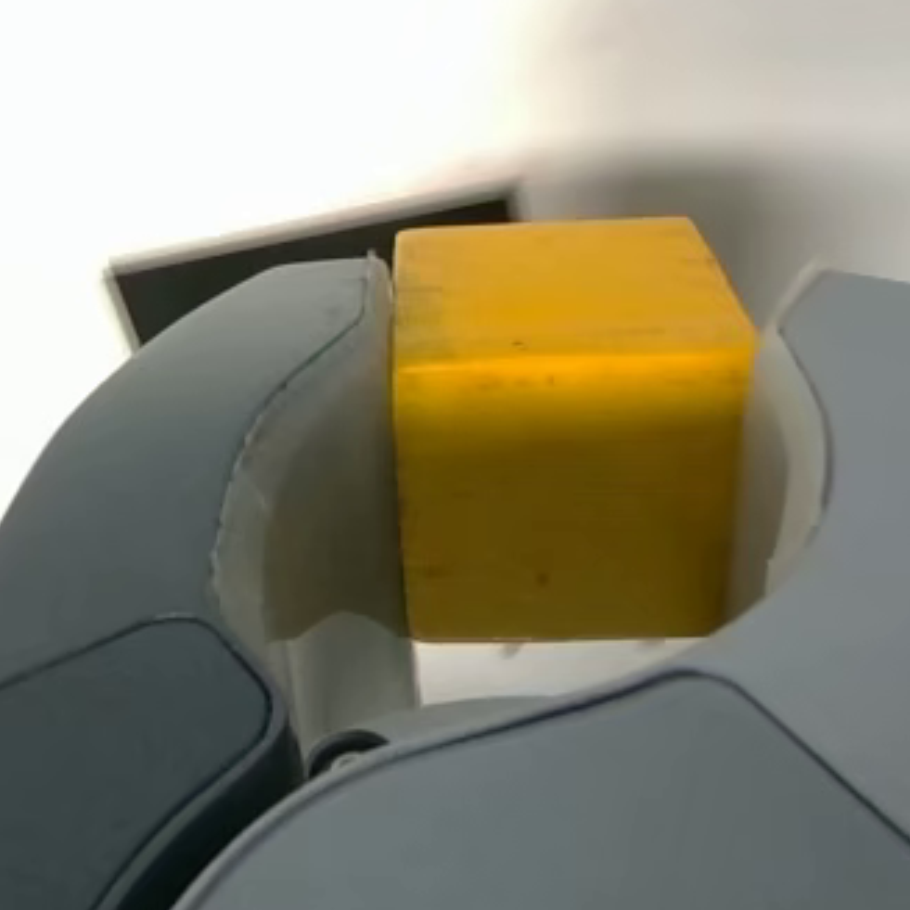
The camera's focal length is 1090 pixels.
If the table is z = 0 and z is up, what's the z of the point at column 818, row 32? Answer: ~0mm
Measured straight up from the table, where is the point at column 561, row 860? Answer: ~190mm
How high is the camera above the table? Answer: ~227mm
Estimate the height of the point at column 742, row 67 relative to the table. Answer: ~0mm
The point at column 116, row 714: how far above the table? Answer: ~178mm
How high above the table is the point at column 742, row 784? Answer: ~185mm
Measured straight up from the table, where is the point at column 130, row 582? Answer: ~167mm
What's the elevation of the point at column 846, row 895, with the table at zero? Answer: ~191mm
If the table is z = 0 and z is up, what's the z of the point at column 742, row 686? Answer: ~179mm
